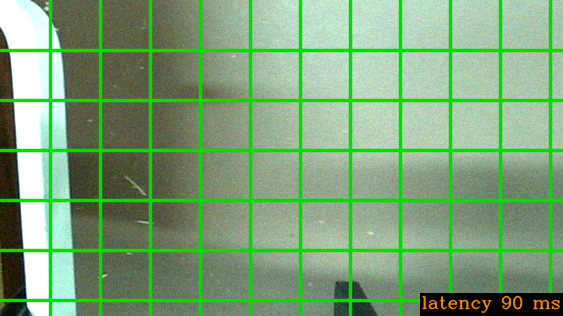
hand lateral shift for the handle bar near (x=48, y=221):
3.4 cm left
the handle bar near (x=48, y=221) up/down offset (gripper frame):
3.9 cm up
